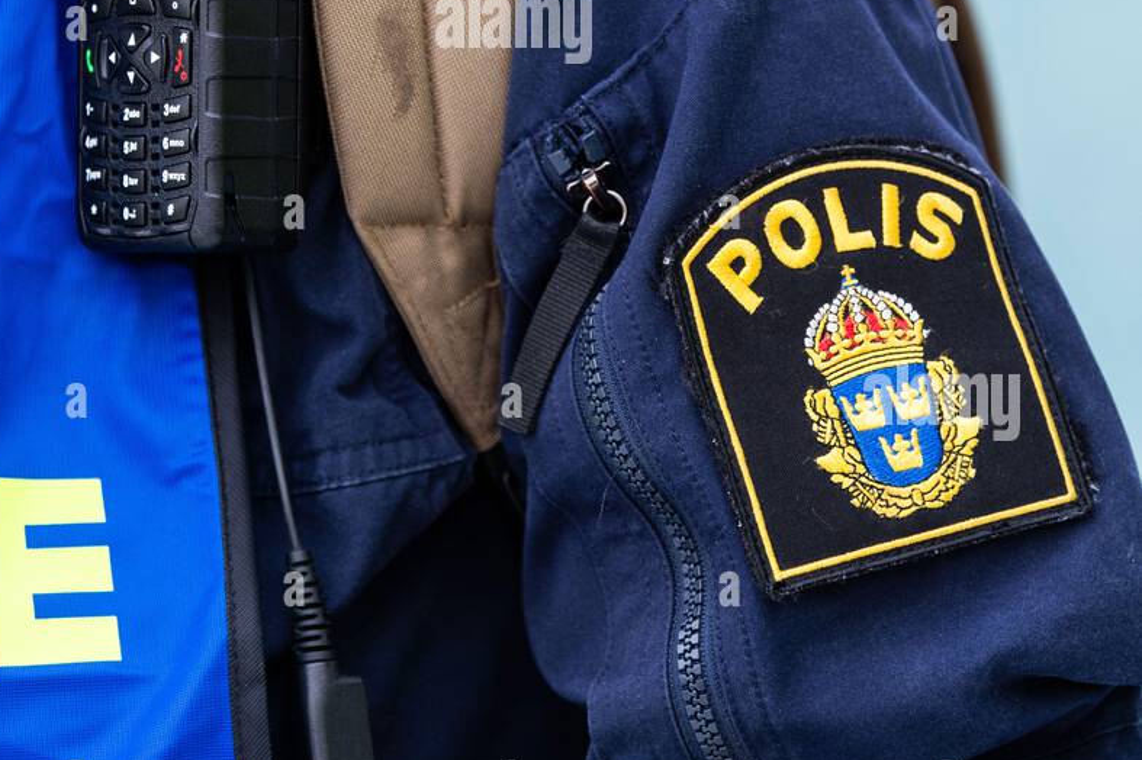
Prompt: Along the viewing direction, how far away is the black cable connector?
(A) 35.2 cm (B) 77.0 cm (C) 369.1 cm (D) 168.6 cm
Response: B

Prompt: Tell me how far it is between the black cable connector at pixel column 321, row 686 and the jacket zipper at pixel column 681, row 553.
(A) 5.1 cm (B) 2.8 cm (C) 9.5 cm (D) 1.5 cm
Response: C

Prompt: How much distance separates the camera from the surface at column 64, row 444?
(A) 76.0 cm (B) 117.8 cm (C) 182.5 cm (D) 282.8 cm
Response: A

